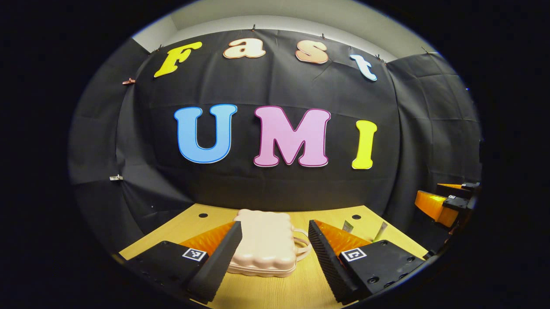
[INFO] point (313,121) camera range: 634 mm.
[INFO] sensor-to-point (236,144) distance: 637 mm.
[INFO] point (271,160) observed depth: 647 mm.
[INFO] point (229,220) range from camera: 624 mm.
[INFO] point (229,220) to point (234,187) dist: 206 mm.
